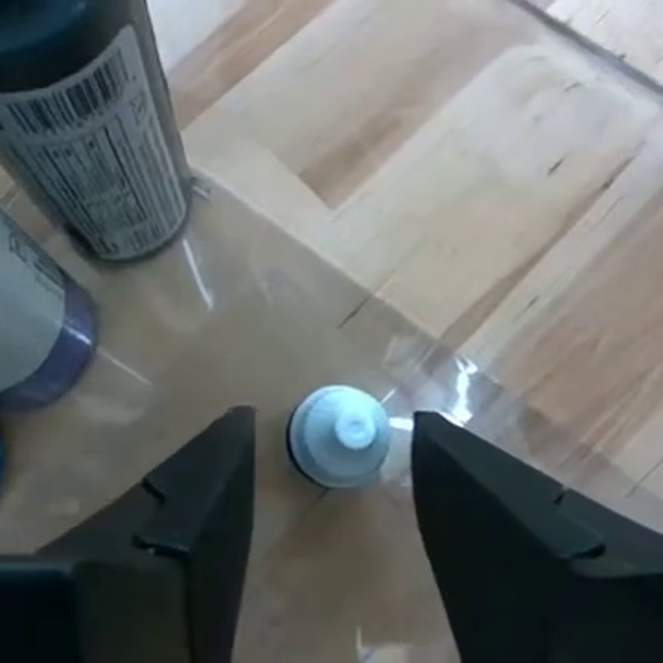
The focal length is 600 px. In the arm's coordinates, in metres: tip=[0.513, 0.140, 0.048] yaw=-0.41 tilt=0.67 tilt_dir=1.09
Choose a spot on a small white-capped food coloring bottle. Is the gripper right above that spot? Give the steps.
Small white-capped food coloring bottle: at (341, 441)
Where the gripper would land: (336, 450)
Offset right in the picture ≈ 0.001 m
Offset up in the picture ≈ 0.002 m
Picture right, in the arm's axes = (cos(yaw), sin(yaw)) = (cos(-0.41), sin(-0.41)) = (0.917, -0.399)
Picture up, in the arm's axes = (-sin(yaw), cos(yaw)) = (0.399, 0.917)
Move = offset right × picture right + offset up × picture up = 0.001 × (0.917, -0.399) + 0.002 × (0.399, 0.917) = (0.002, 0.001) m
Goal = tip + move = (0.513, 0.140) + (0.002, 0.001) = (0.515, 0.141) m
Distance to move = √(0.002² + 0.001²) = 0.002 m
Lined up (within 0.02 m)? 0.002 < 0.02, so yes
